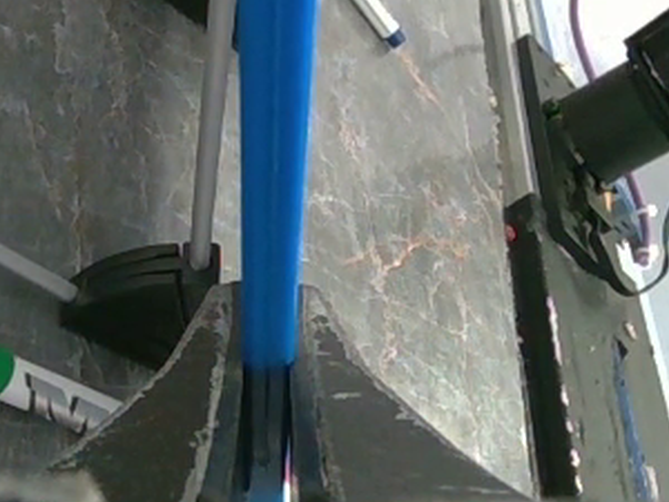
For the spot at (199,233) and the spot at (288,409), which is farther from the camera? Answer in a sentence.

The farther one is the spot at (199,233).

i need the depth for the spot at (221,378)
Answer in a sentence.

The spot at (221,378) sits about 0.103m away.

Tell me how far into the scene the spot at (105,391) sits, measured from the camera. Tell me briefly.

Close to 0.241m.

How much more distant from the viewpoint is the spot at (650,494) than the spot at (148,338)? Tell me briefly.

0.235m, approximately.

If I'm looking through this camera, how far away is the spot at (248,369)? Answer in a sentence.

It's about 0.108m away.

